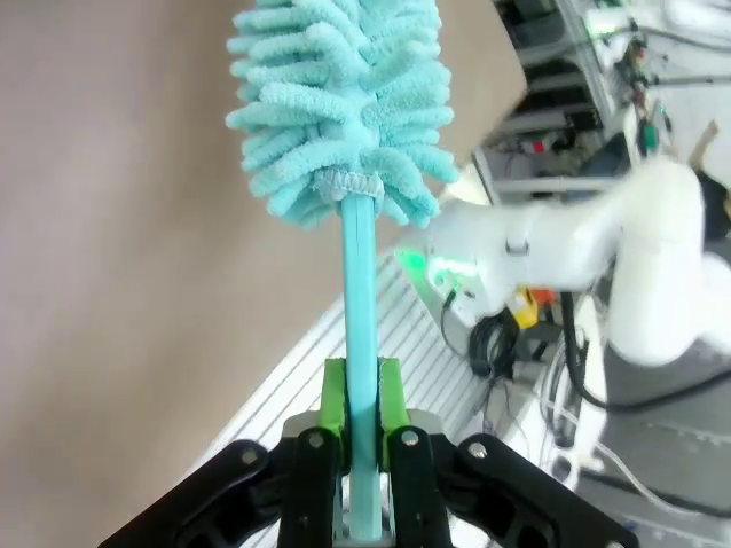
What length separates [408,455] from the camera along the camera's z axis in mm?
96

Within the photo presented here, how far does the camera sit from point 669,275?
37.6 cm

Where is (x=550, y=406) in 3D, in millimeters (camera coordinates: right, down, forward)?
(388, 276, 784)

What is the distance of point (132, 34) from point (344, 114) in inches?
9.54

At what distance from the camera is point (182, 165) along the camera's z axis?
274 millimetres

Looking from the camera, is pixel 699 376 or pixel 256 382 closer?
pixel 256 382

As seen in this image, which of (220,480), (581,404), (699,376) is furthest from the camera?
(699,376)

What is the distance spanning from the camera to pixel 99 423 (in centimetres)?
24.6

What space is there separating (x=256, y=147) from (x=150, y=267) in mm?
194

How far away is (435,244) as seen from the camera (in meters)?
0.620

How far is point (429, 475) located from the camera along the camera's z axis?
0.292 feet

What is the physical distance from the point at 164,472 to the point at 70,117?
0.900 ft

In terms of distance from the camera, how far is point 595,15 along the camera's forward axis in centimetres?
108.5

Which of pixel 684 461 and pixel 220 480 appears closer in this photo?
pixel 220 480

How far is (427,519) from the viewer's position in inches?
2.97

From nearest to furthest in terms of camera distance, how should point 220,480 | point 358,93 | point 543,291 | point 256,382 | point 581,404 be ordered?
point 220,480
point 358,93
point 256,382
point 543,291
point 581,404

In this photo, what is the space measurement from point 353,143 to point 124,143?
21.6 centimetres

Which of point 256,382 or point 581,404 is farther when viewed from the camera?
point 581,404

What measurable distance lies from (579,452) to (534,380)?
1.377ft

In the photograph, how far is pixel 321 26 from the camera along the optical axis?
10.1cm

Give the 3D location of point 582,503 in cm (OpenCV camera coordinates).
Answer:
(5.0, 5.3, 7.6)

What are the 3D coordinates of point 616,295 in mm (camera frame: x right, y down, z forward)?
(296, 24, 429)

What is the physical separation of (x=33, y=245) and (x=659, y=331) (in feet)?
1.901
